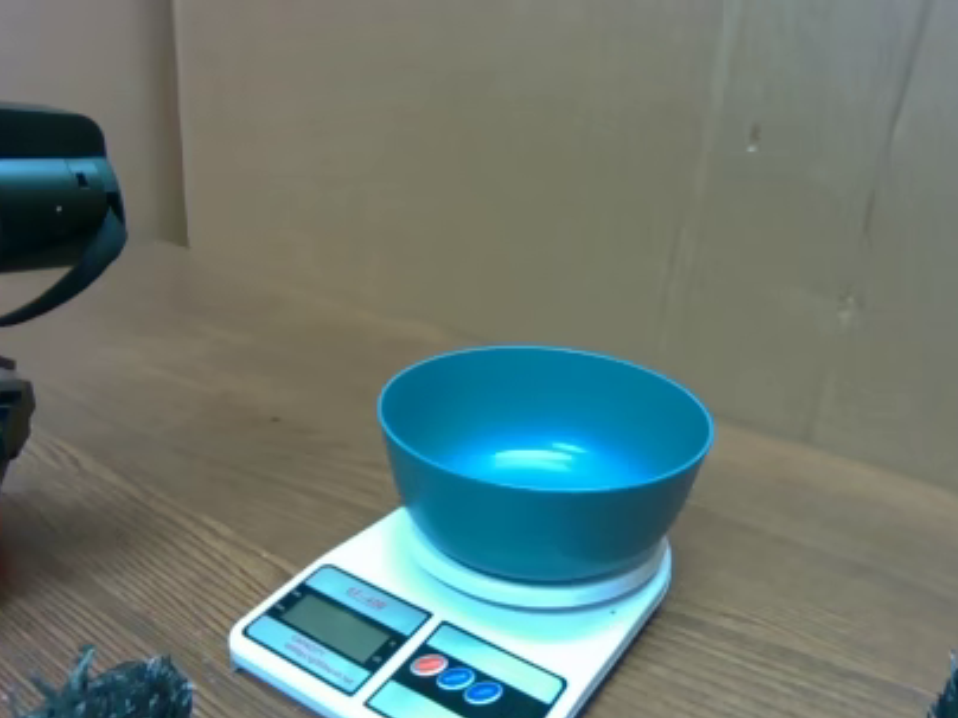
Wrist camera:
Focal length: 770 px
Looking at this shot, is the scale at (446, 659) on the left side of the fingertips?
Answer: yes
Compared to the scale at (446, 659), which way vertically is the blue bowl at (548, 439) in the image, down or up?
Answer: up
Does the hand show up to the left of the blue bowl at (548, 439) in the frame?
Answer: no
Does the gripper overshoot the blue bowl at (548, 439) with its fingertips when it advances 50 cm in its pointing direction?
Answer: yes
